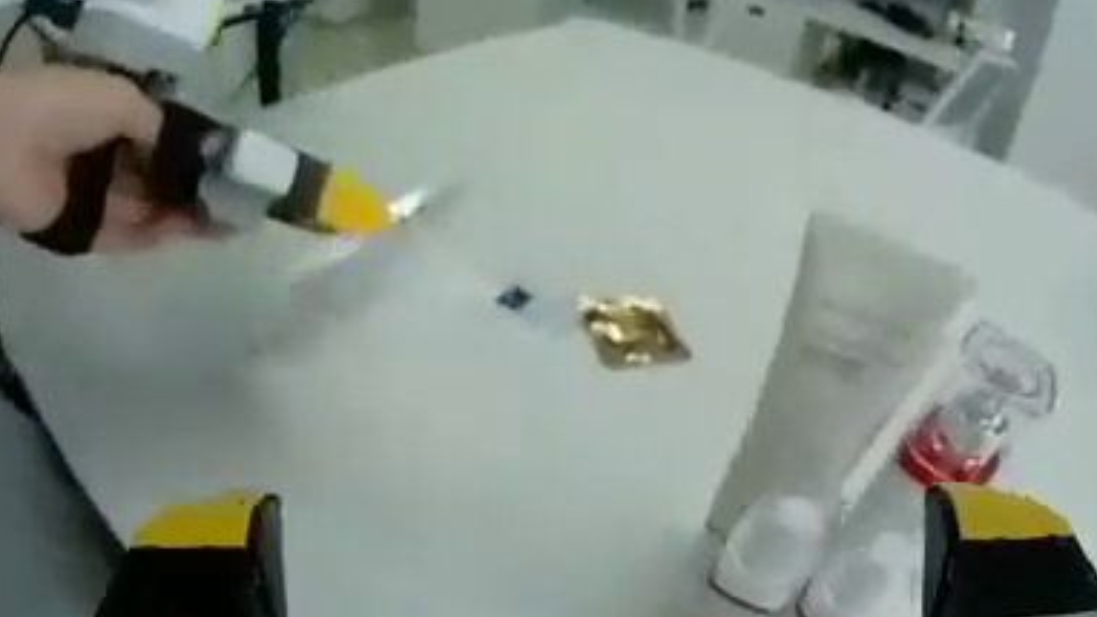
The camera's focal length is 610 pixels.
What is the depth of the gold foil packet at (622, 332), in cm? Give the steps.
Actual span ≈ 6.4 cm
Edges: (587, 332), (679, 332)
Span in the image = 679 - 587 = 92 px
Distance = focal length · actual span / span in the image = 610 · 6.4 / 92 = 42.4 cm
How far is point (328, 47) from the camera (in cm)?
299.4
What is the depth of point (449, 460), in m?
0.294
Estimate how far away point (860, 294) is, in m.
0.180
